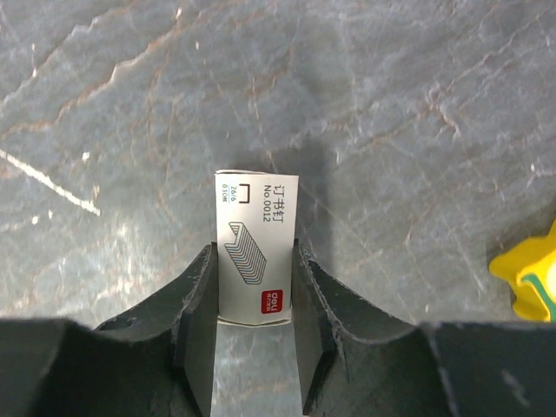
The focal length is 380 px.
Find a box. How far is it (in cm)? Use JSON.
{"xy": [255, 195], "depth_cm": 13.4}
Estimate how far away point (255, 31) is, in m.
0.148
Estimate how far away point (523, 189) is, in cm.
15.2
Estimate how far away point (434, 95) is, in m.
0.149
